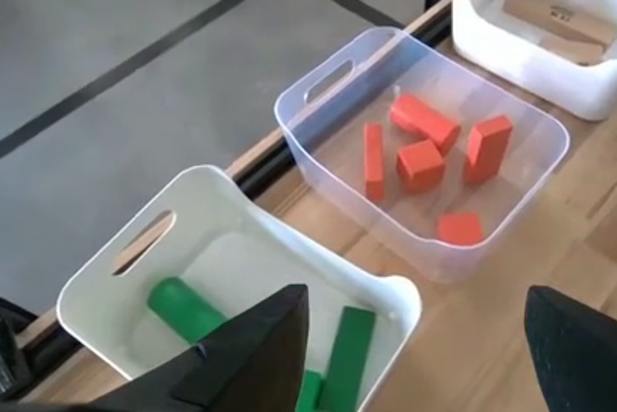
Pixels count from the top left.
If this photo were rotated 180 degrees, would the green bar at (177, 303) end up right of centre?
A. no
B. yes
B. yes
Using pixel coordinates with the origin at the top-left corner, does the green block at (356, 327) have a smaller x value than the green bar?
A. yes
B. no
B. no
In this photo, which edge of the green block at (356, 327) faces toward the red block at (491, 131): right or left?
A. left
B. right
B. right
